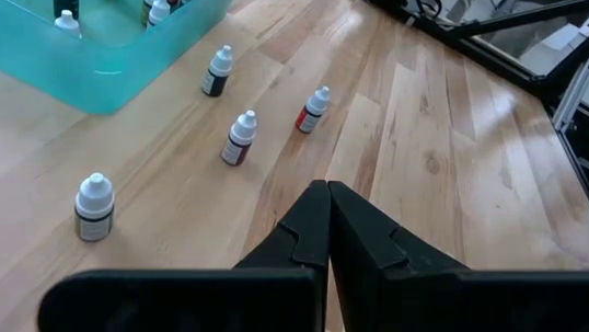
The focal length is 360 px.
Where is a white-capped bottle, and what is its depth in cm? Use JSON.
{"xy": [316, 102], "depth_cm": 32.5}
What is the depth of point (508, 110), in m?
0.609
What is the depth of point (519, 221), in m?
0.389
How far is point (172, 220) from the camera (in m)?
0.229
